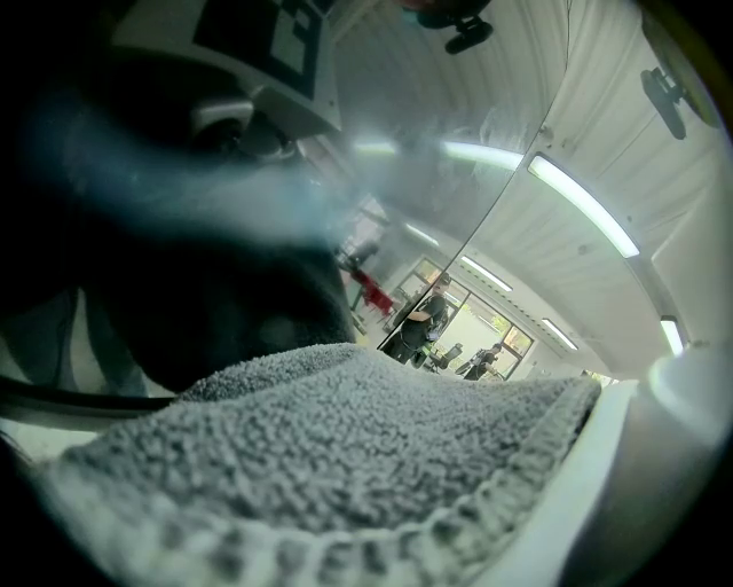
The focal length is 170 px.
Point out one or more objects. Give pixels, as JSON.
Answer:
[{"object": "cloth", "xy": [344, 446]}, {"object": "glossy screen", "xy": [171, 229]}]

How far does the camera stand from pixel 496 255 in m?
2.90
